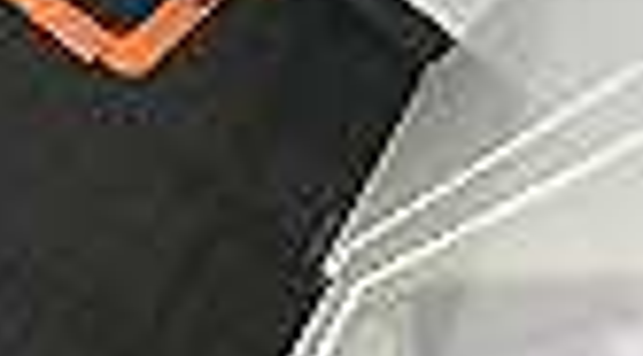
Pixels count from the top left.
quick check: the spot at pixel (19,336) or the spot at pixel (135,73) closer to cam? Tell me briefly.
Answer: The spot at pixel (19,336), by the look of it.
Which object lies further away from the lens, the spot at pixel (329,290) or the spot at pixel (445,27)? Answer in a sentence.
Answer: That's the spot at pixel (445,27).
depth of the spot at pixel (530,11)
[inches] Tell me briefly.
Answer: Somewhere near 40.9 inches.
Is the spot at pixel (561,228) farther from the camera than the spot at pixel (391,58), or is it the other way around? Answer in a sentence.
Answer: The farther one is the spot at pixel (391,58).
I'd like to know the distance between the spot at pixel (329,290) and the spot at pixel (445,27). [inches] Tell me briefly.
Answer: ~22.7 inches
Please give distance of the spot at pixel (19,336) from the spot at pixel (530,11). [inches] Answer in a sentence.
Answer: They're about 33.2 inches apart.
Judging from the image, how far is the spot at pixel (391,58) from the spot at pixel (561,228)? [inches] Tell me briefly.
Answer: 33.6 inches
